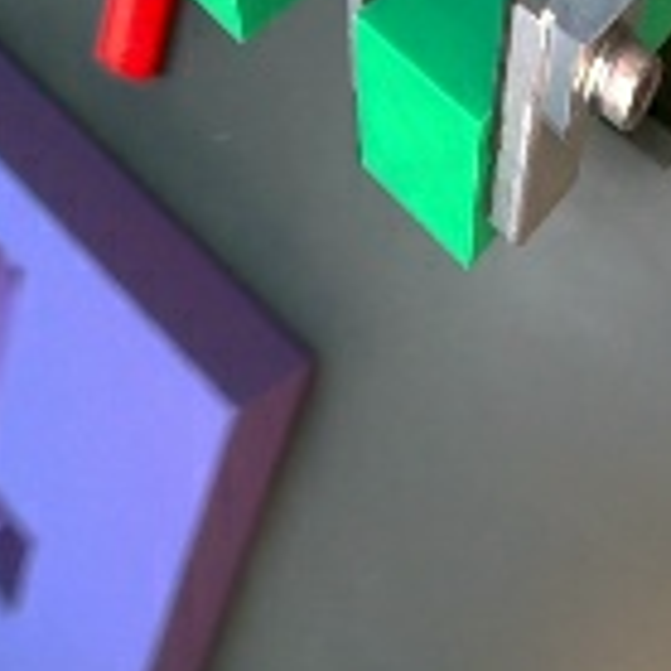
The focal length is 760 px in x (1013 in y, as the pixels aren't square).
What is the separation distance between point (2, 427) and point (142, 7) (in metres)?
0.14

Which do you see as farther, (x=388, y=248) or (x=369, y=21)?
(x=388, y=248)

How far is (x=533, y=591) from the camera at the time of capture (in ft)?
0.88

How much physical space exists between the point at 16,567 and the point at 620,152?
11.13 inches

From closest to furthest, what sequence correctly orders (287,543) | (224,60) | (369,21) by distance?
(369,21) < (224,60) < (287,543)

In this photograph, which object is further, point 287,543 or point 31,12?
point 31,12

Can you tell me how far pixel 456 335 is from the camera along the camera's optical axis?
268 millimetres

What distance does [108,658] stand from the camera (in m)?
0.31

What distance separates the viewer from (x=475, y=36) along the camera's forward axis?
0.14 meters

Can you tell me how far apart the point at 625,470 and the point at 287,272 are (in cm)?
13.7

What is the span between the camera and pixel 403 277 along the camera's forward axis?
10.81 inches

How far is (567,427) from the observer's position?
25.3 centimetres

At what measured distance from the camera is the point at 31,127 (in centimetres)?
32.2

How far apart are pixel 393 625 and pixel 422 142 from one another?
0.647 feet

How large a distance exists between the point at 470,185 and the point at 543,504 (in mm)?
150

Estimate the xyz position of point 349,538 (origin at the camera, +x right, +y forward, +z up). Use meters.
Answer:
(0.007, 0.306, -0.060)

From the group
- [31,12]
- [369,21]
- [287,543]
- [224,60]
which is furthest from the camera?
[31,12]

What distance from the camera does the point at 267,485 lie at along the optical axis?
32.0cm

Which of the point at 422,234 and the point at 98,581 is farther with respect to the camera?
the point at 98,581

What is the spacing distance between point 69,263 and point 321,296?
0.09 meters

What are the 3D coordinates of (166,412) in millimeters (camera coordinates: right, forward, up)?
(-57, 270, -20)

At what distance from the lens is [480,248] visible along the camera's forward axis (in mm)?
148

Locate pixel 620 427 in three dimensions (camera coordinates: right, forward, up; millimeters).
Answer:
(94, 244, -23)
